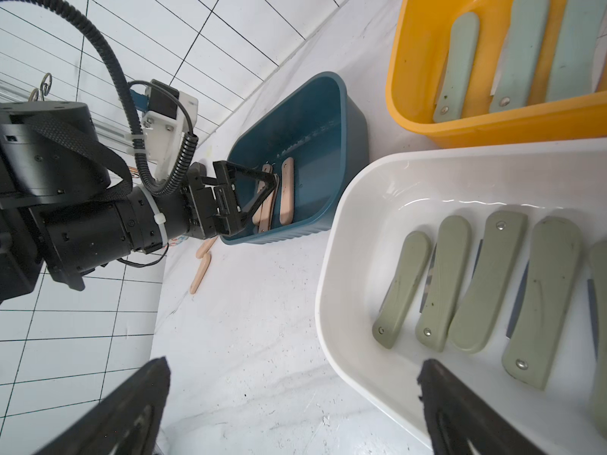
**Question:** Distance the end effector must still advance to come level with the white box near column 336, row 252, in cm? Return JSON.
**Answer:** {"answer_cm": 13.1}

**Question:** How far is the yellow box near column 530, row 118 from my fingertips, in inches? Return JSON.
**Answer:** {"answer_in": 6.9}

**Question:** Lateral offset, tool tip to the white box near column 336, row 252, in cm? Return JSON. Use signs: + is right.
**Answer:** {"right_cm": 3.7}

